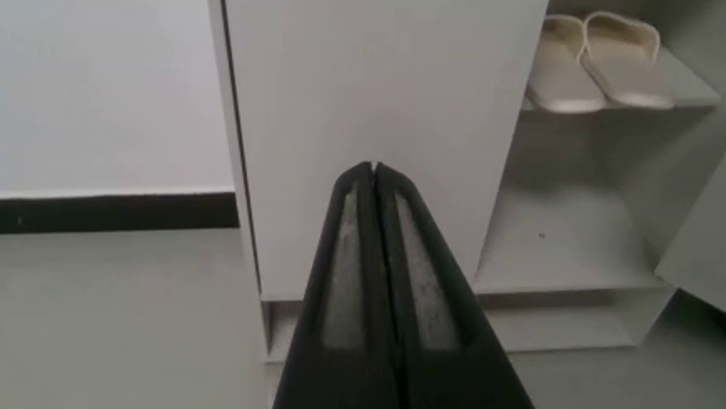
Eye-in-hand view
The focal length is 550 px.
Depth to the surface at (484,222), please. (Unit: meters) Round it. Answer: approximately 0.49 meters
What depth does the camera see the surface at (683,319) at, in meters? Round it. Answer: approximately 0.71 meters
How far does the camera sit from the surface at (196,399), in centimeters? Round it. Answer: approximately 59 centimeters
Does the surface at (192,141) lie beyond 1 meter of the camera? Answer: no
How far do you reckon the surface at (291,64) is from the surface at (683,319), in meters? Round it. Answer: approximately 0.61 meters
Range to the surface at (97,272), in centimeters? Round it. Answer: approximately 70 centimeters
